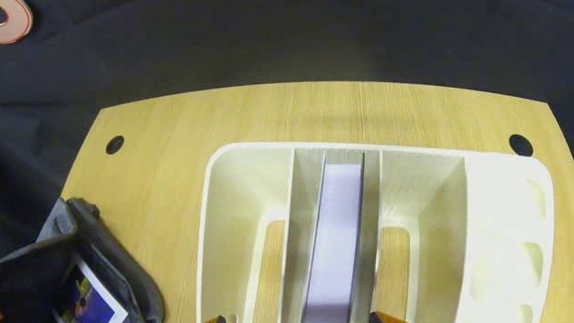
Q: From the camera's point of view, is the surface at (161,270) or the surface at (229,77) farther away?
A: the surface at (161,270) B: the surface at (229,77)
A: B
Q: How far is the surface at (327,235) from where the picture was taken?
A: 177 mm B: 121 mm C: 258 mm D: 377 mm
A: A
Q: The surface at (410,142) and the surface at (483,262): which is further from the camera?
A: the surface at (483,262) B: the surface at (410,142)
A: B
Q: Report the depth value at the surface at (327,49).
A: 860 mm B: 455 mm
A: B
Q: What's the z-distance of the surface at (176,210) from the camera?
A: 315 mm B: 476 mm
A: B
